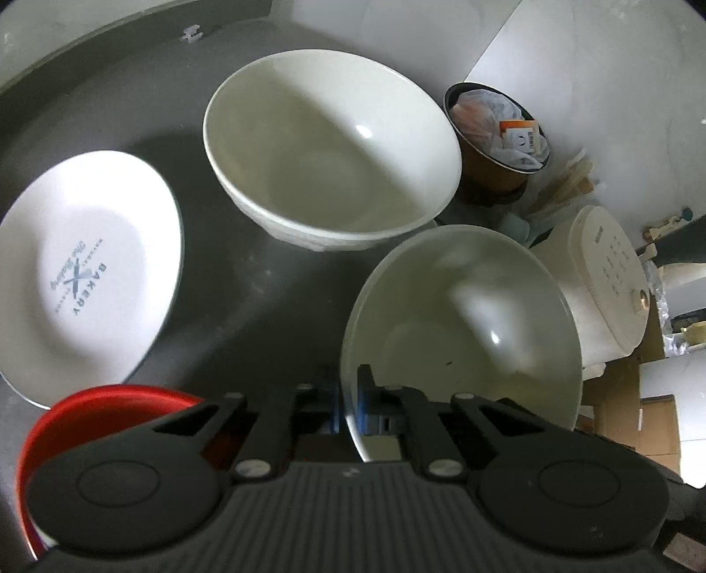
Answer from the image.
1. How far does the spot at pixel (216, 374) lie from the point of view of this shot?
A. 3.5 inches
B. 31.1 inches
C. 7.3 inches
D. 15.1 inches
C
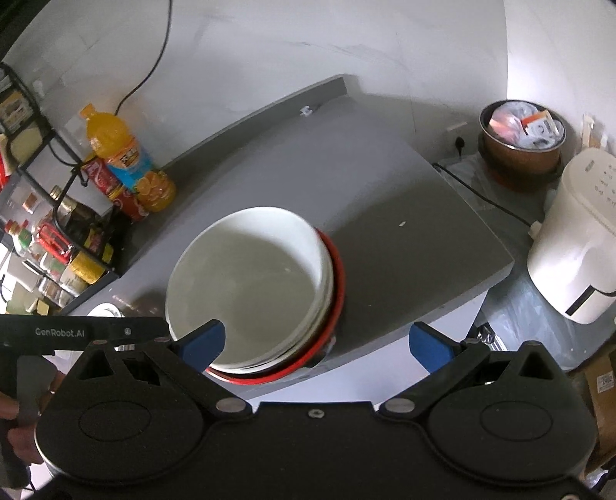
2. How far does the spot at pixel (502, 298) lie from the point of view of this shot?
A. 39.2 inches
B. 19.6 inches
B
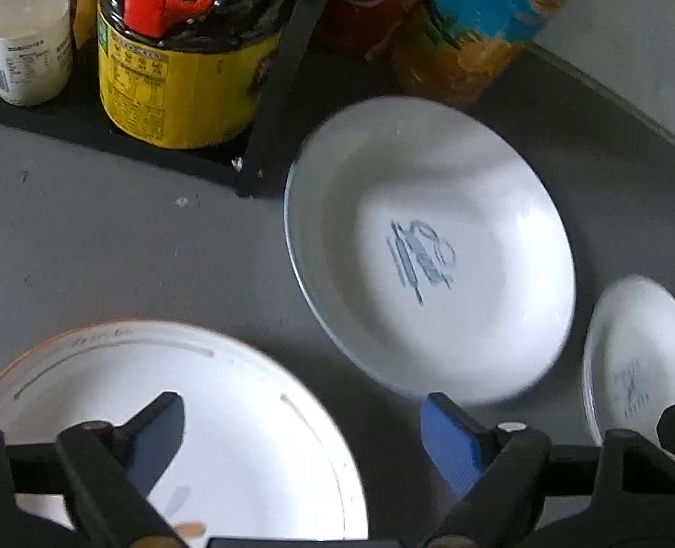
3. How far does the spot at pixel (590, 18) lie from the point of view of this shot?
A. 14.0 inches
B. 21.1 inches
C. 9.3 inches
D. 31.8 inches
A
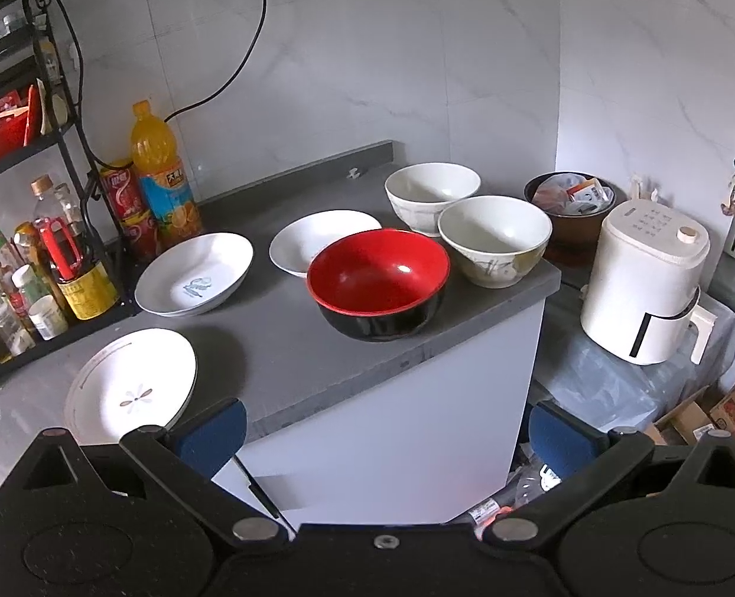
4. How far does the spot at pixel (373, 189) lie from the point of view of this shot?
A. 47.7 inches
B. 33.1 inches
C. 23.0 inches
B
